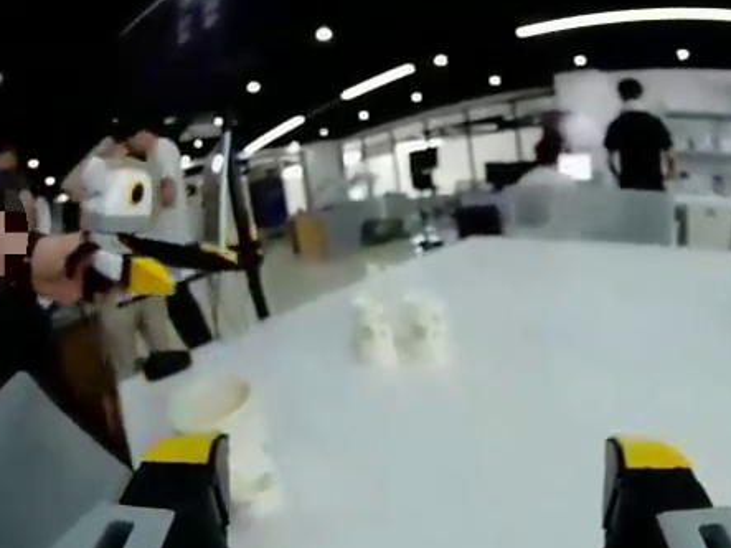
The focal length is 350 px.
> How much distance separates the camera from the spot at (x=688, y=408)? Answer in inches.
8.4 inches.
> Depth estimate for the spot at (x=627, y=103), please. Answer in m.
1.691 meters.
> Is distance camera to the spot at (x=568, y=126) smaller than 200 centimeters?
Nope.
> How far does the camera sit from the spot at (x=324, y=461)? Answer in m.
0.295 meters.
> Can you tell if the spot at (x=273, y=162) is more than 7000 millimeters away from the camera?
Nope.
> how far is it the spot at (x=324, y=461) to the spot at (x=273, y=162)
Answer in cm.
596.7 centimeters.
